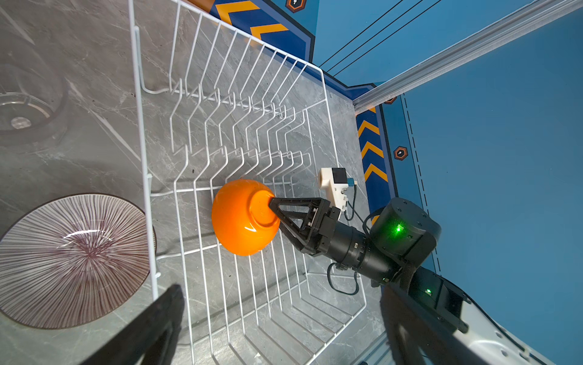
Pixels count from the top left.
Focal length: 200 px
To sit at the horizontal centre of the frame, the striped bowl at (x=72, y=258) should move right.
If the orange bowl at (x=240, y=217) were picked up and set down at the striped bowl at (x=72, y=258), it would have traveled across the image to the left.
